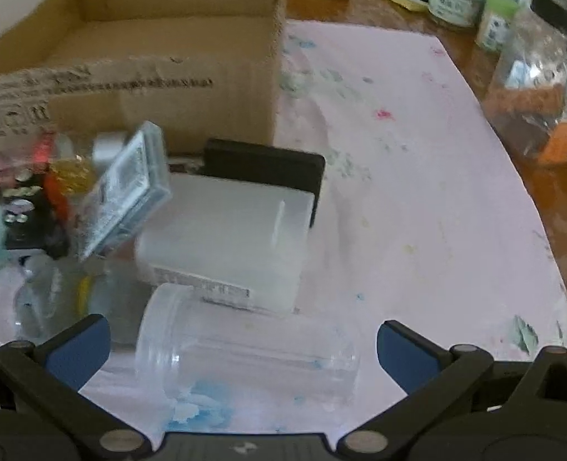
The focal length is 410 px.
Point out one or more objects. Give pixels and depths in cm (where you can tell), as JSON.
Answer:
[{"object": "frosted plastic container", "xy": [226, 244], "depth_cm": 19.8}, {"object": "clear plastic jar", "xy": [248, 358]}]

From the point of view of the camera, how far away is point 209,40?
37.5 cm

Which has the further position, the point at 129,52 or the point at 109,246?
the point at 129,52

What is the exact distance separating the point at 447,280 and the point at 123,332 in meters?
0.185

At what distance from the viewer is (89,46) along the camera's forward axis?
14.44 inches

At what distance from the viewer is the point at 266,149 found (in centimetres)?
22.3

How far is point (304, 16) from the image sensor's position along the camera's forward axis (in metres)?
0.461

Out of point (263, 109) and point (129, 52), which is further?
point (129, 52)

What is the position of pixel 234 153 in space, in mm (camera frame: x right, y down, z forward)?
(-26, -42, 222)

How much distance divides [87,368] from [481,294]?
8.66 inches

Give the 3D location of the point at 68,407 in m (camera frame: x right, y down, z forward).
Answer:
(-0.037, 0.031, 0.061)

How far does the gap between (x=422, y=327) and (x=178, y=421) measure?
138 mm

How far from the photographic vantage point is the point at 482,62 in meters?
0.438

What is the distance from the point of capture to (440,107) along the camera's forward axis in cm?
35.5

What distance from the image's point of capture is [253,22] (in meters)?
0.408

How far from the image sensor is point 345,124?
0.323 metres

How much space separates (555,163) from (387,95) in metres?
0.172

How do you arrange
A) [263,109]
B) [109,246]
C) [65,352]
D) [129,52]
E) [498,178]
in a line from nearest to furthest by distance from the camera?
[65,352]
[109,246]
[263,109]
[498,178]
[129,52]
